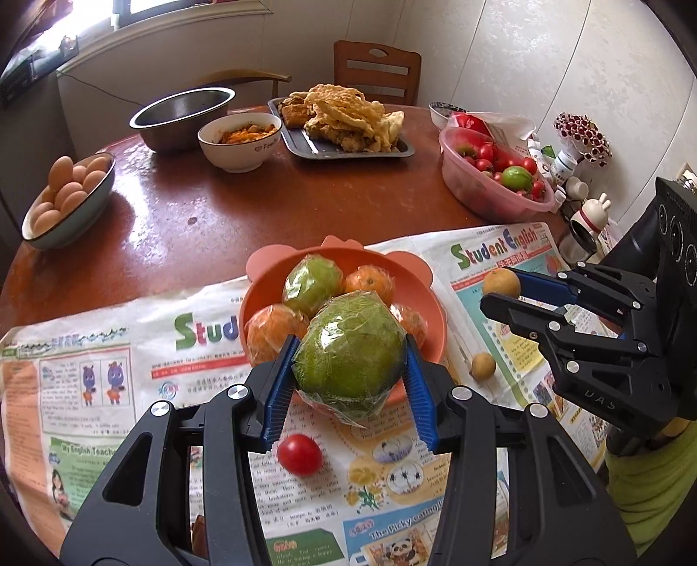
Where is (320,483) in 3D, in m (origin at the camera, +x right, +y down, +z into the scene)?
(-0.019, 0.138, 0.143)

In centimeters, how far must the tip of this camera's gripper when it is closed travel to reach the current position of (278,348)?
4.9

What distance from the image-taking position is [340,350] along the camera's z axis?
9.0 centimetres

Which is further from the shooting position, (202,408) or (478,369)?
(478,369)

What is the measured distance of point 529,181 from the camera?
0.958ft

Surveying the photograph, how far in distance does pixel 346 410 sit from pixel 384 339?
1.18 inches

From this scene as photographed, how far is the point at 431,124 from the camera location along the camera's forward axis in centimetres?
55.6

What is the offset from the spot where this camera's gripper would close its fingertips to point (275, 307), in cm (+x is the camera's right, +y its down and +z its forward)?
(-4.7, -1.6, 3.7)

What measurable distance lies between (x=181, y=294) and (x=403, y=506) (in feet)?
0.799

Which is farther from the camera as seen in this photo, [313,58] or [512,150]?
[313,58]

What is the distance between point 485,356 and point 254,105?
1.209 m

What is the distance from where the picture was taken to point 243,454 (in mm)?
56

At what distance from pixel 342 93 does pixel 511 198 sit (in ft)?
0.955

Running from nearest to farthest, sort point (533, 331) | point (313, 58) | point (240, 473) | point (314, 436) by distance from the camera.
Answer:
point (240, 473), point (533, 331), point (314, 436), point (313, 58)

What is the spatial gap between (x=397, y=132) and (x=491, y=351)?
349 mm

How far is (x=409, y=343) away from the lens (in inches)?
4.33

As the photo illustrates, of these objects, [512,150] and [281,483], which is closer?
[281,483]

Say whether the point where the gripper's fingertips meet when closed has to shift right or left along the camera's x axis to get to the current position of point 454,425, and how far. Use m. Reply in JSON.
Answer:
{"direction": "right", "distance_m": 0.032}

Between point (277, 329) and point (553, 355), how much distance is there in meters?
0.157

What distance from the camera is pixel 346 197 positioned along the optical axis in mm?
318

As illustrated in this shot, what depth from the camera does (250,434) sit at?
63 millimetres

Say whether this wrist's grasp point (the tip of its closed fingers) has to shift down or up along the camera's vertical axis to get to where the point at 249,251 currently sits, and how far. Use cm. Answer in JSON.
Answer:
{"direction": "up", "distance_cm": 6.1}

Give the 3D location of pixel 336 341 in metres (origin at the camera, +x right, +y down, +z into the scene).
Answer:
(-0.004, 0.022, 0.092)

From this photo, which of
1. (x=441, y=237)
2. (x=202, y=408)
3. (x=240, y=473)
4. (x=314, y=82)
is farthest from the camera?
(x=314, y=82)

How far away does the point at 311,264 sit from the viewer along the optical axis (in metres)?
0.199

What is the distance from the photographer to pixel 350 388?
0.087 metres

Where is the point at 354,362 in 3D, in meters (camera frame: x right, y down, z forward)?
(0.002, 0.029, 0.090)
